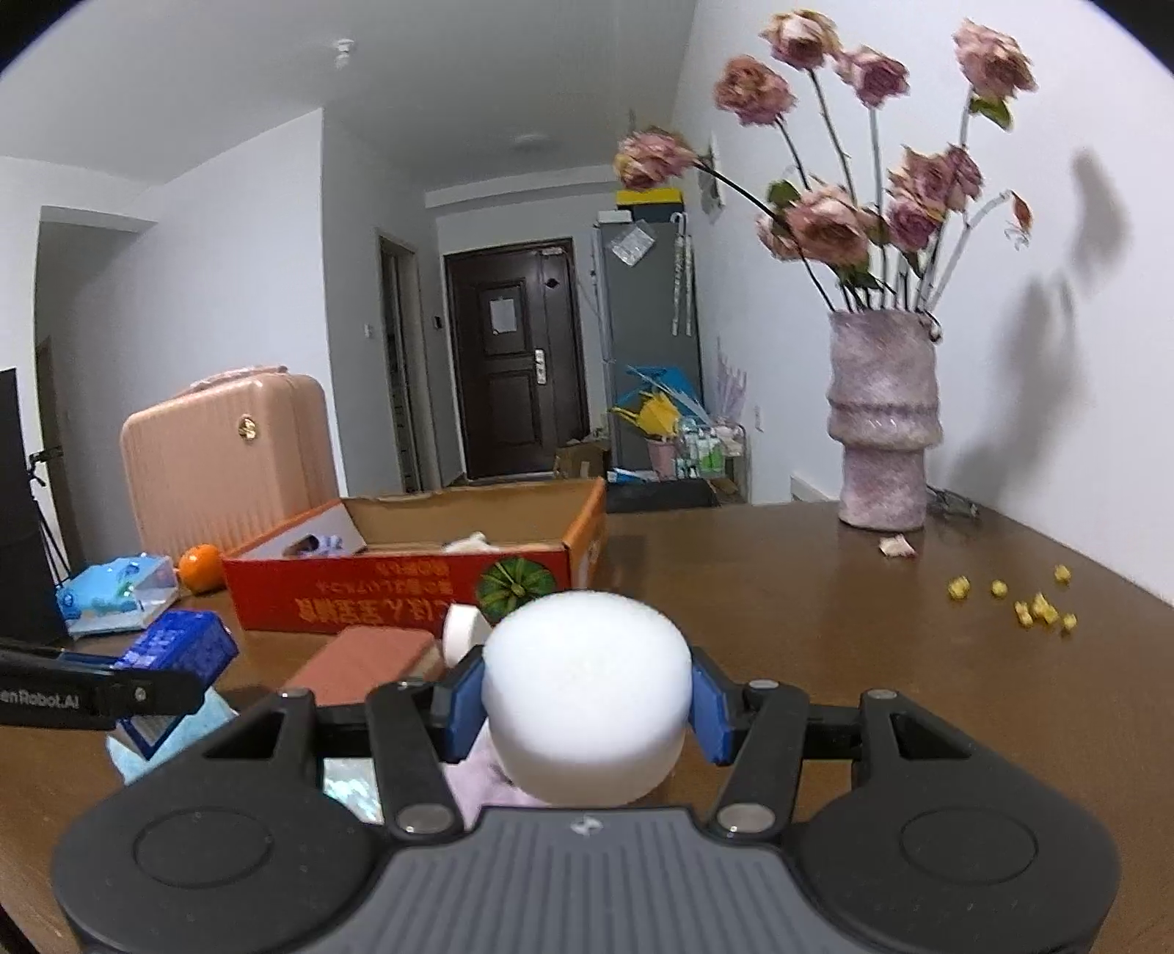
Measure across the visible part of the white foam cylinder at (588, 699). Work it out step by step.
Actual span ≈ 4.6 cm
Edges: (482, 693), (689, 705)
Apparent span = √((689 − 482)² + (705 − 693)²) = 207 px
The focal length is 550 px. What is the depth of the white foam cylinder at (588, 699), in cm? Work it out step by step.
Depth = focal length × actual span ÷ apparent span = 550 × 4.6 ÷ 207 = 12.2 cm
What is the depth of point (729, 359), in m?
2.235
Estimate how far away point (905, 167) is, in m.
0.346
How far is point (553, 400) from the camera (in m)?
4.787
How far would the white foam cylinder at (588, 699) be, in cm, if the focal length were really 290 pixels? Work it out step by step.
Depth = focal length × actual span ÷ apparent span = 290 × 4.6 ÷ 207 = 6.4 cm
